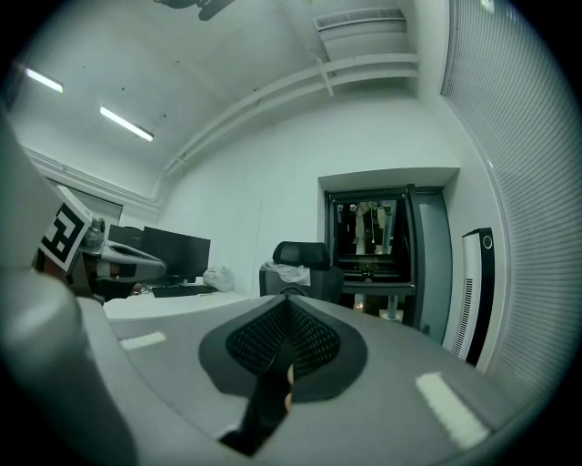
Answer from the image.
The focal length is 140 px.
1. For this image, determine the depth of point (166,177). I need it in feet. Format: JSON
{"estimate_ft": 9.1}
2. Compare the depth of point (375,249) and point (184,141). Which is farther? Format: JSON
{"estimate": "point (184,141)"}
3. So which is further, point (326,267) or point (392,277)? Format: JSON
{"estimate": "point (392,277)"}
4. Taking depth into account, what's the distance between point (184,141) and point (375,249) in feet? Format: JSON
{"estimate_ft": 11.5}
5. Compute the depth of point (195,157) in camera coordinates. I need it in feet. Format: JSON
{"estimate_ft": 8.2}
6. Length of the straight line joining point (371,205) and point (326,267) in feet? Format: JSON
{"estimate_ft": 2.8}
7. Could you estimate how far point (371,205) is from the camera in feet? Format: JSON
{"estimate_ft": 4.0}
